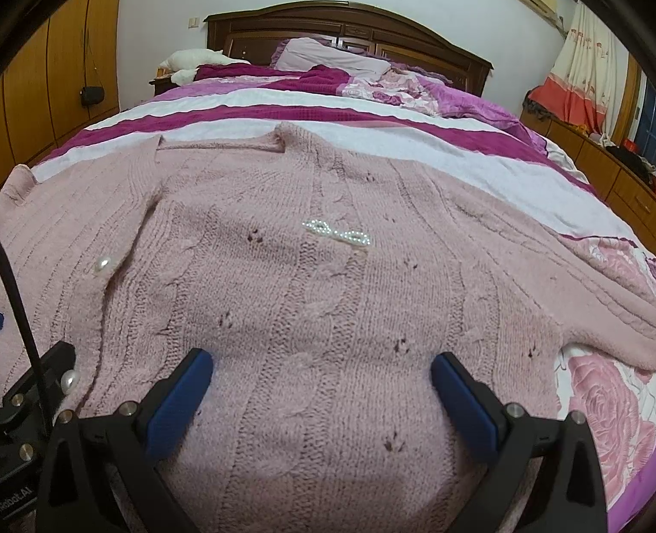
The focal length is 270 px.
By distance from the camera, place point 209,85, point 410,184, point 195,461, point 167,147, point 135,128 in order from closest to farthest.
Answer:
1. point 195,461
2. point 410,184
3. point 167,147
4. point 135,128
5. point 209,85

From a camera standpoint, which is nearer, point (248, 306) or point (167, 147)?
point (248, 306)

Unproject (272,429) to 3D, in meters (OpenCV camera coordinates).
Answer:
(-0.018, 0.054, 0.074)

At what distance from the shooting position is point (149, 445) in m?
0.047

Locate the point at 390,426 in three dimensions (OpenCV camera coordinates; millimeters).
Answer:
(22, 55, 77)

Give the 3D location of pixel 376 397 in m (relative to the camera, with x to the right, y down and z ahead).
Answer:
(0.018, 0.046, 0.085)

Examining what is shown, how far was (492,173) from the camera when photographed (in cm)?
28.2

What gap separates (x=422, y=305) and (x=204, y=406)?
9.8 centimetres

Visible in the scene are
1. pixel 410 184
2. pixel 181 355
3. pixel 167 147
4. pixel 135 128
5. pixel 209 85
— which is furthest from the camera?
pixel 209 85

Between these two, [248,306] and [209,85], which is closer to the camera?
[248,306]

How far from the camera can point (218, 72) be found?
1114 mm

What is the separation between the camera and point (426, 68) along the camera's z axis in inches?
52.08

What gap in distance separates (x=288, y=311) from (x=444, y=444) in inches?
3.12

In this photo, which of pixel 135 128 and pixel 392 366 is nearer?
pixel 392 366

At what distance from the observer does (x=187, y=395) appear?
71mm

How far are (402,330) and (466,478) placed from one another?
6.6 cm

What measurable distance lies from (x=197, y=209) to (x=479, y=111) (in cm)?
74.1

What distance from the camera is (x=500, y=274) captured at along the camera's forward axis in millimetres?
130

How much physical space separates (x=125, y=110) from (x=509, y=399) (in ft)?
8.799

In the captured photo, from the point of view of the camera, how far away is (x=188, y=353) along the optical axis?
0.083 meters

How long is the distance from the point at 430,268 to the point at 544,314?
7.7 cm

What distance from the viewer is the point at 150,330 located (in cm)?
8.9

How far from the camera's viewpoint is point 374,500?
0.059 metres
